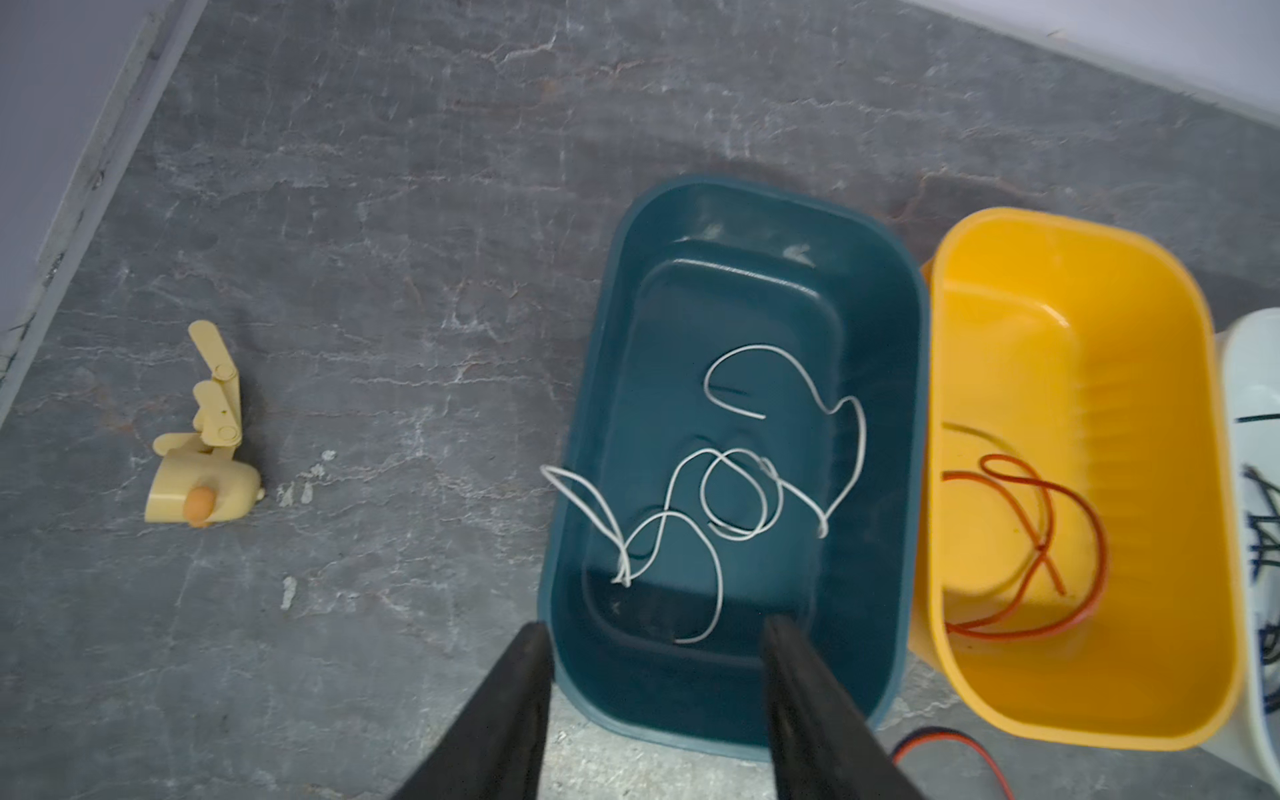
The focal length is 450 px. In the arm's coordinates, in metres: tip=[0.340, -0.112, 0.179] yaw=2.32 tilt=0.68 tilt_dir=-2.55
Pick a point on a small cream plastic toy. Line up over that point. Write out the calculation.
Small cream plastic toy: at (207, 487)
Going straight down, the gripper lands at: (606, 556)
Error right in the picture ~ -0.190 m
Error up in the picture ~ 0.035 m
Picture right, in the arm's axes = (cos(yaw), sin(yaw)) = (cos(2.32), sin(2.32)) = (-0.681, 0.732)
Picture up, in the arm's axes = (-sin(yaw), cos(yaw)) = (-0.732, -0.681)
Move = error right * picture right + error up * picture up = -0.190 * (-0.681, 0.732) + 0.035 * (-0.732, -0.681) = (0.104, -0.163) m
Target = tip + move = (0.340, -0.112) + (0.104, -0.163) = (0.444, -0.275) m
Distance to move = sqrt(0.104**2 + (-0.163)**2) = 0.193 m
Already lined up (within 0.02 m)? 0.193 >= 0.02, so no
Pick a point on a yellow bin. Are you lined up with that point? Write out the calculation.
Yellow bin: at (1073, 381)
Going straight down, the gripper lands at: (606, 556)
Error right in the picture ~ 0.308 m
Error up in the picture ~ 0.099 m
Picture right, in the arm's axes = (cos(yaw), sin(yaw)) = (cos(2.32), sin(2.32)) = (-0.681, 0.732)
Picture up, in the arm's axes = (-sin(yaw), cos(yaw)) = (-0.732, -0.681)
Move = error right * picture right + error up * picture up = 0.308 * (-0.681, 0.732) + 0.099 * (-0.732, -0.681) = (-0.282, 0.158) m
Target = tip + move = (0.340, -0.112) + (-0.282, 0.158) = (0.058, 0.046) m
Distance to move = sqrt((-0.282)**2 + 0.158**2) = 0.323 m
Lined up (within 0.02 m)? 0.323 >= 0.02, so no
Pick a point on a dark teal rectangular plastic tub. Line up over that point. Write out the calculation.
Dark teal rectangular plastic tub: at (740, 262)
Going straight down, the gripper lands at: (606, 556)
Error right in the picture ~ 0.079 m
Error up in the picture ~ 0.163 m
Picture right, in the arm's axes = (cos(yaw), sin(yaw)) = (cos(2.32), sin(2.32)) = (-0.681, 0.732)
Picture up, in the arm's axes = (-sin(yaw), cos(yaw)) = (-0.732, -0.681)
Move = error right * picture right + error up * picture up = 0.079 * (-0.681, 0.732) + 0.163 * (-0.732, -0.681) = (-0.173, -0.053) m
Target = tip + move = (0.340, -0.112) + (-0.173, -0.053) = (0.167, -0.165) m
Distance to move = sqrt((-0.173)**2 + (-0.053)**2) = 0.181 m
Already lined up (within 0.02 m)? 0.181 >= 0.02, so no
